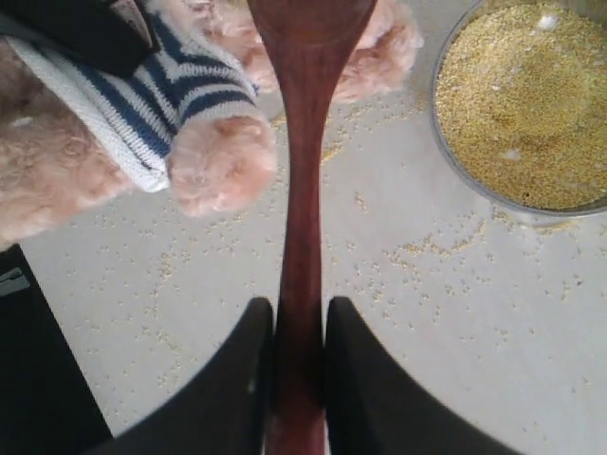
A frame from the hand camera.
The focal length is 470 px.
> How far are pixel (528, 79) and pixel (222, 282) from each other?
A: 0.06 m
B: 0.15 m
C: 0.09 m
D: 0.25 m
D
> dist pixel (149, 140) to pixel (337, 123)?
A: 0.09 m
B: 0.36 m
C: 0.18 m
C
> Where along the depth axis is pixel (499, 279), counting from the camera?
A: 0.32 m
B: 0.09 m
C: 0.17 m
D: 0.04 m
A
